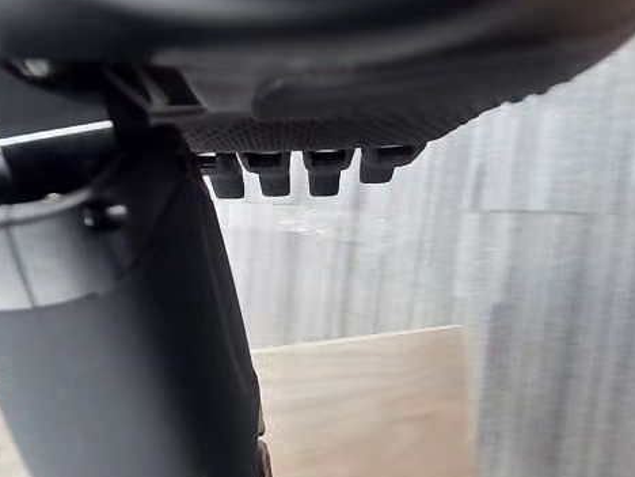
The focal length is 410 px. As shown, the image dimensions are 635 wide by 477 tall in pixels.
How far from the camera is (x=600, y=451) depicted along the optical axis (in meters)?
0.535

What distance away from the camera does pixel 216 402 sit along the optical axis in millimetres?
60

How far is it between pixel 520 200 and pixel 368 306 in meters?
0.309

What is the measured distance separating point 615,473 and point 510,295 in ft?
0.803

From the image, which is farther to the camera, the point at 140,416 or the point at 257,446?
the point at 257,446

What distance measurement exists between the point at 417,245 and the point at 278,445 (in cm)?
53.0

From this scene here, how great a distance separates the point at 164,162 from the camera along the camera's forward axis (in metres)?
0.054

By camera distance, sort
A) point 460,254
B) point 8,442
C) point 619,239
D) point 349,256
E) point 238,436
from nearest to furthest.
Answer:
1. point 238,436
2. point 8,442
3. point 619,239
4. point 460,254
5. point 349,256

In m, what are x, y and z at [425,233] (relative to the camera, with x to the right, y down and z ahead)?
(0.183, -0.009, 0.720)

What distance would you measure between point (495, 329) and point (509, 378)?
2.77 inches

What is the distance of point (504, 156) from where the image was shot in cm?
65.0

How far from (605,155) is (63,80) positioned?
2.185 ft

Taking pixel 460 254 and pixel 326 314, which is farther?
pixel 326 314

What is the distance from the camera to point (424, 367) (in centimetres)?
40.5

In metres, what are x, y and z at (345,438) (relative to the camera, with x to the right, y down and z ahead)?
(0.020, 0.147, 0.298)

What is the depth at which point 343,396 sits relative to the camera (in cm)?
30.6

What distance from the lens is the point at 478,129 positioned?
679 mm

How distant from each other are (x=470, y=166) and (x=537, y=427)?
1.286ft

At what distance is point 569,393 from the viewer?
1.851ft

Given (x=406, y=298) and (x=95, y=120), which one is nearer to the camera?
(x=95, y=120)

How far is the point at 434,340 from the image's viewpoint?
435 millimetres

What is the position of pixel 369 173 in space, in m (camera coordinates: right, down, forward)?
(0.016, -0.020, 0.128)

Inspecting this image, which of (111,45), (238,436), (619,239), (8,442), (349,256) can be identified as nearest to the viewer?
(111,45)
